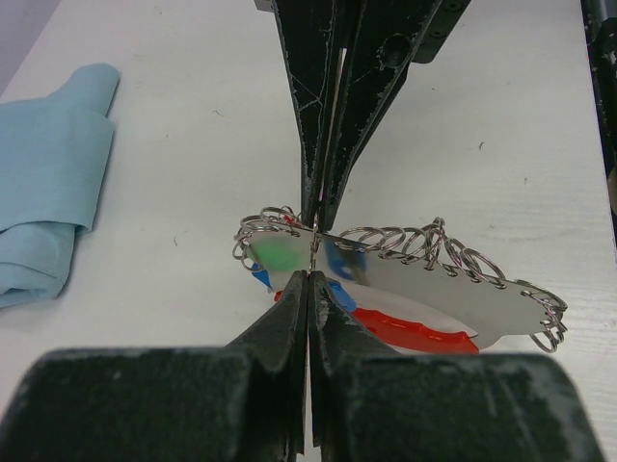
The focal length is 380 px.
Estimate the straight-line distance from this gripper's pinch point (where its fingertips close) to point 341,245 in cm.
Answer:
2.4

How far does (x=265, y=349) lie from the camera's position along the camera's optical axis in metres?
0.075

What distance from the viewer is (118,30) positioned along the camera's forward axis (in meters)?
0.501

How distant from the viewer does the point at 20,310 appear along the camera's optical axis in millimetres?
334

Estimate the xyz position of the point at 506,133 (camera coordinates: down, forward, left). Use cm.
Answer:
(-6.8, 26.1, -13.4)

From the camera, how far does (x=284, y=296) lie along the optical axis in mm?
112

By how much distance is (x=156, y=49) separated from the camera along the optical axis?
17.75 inches

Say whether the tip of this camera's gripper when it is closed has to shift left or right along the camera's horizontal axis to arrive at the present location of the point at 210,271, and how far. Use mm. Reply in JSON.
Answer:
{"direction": "left", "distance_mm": 77}

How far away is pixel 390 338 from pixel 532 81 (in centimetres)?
21.4

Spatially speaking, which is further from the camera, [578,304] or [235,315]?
[235,315]

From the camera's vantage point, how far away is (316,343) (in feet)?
0.261

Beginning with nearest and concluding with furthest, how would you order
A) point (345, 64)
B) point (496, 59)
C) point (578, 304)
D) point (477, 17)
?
point (345, 64)
point (578, 304)
point (496, 59)
point (477, 17)

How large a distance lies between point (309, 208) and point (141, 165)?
281mm

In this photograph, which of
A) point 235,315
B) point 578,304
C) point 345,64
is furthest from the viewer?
point 235,315

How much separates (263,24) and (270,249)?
0.321 m

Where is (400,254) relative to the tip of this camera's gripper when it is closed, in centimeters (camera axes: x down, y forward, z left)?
(-0.9, 1.4, -4.0)

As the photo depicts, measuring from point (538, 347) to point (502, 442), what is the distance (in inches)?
8.25

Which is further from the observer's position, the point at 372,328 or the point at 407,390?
the point at 372,328

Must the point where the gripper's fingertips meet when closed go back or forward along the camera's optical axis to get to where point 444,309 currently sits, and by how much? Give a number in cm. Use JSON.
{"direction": "forward", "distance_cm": 3.4}

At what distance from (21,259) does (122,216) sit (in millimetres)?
83

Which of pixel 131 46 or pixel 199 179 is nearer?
pixel 199 179

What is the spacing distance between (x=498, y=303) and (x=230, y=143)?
10.23 inches

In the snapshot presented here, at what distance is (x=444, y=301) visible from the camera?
0.178 meters

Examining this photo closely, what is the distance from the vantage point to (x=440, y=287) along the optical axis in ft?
0.558

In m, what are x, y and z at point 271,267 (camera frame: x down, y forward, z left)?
(0.019, 0.198, 0.023)

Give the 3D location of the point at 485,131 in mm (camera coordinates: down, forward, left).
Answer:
(-71, 266, -122)

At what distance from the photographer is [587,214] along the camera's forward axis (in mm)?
223
